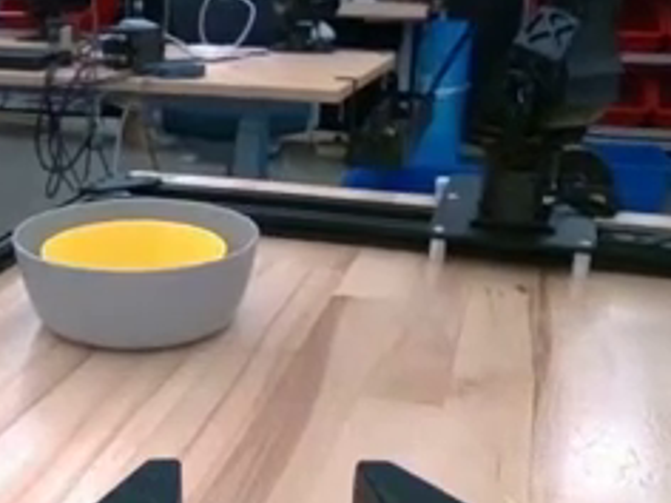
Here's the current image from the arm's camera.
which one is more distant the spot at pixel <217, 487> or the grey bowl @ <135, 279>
grey bowl @ <135, 279>

